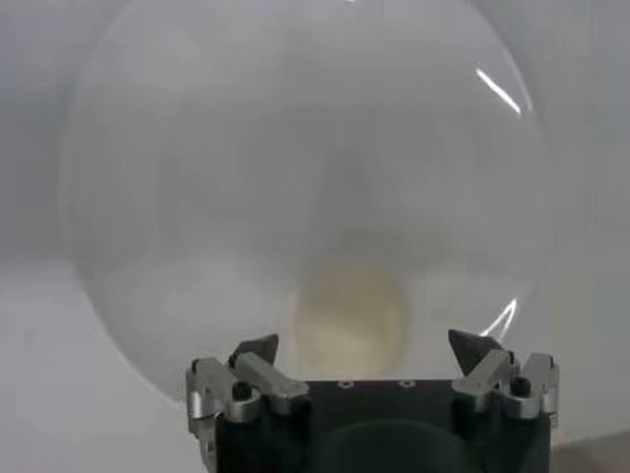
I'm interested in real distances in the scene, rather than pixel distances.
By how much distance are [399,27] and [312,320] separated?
0.207 m

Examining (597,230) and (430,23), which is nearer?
(430,23)

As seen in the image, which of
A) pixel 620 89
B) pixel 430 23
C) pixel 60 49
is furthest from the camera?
pixel 620 89

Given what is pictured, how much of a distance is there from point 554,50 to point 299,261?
0.842 ft

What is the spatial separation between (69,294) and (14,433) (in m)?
0.087

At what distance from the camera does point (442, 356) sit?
0.311m

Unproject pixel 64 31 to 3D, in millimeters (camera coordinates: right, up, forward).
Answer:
(-143, 117, 254)

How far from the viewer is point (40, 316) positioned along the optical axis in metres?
0.259

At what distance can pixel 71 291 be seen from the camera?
0.262 metres

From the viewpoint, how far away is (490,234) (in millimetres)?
312

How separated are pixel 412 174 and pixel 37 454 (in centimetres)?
29.5

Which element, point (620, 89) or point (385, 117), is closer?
point (385, 117)

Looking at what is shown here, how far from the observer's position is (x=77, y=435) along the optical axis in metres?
0.266

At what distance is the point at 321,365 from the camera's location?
11.48 inches

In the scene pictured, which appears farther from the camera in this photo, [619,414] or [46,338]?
[619,414]

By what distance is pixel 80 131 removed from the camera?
0.248 meters

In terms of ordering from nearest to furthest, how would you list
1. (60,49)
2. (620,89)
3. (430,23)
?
(60,49)
(430,23)
(620,89)

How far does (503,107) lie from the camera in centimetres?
30.2

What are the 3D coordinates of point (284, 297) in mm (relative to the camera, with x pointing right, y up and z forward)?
(-20, -41, 284)

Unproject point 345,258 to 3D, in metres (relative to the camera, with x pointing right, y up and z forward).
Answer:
(0.022, -0.016, 0.292)

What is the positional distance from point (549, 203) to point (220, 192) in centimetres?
25.0

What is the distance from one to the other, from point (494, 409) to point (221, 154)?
20.8 cm

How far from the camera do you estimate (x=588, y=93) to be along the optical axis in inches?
12.77
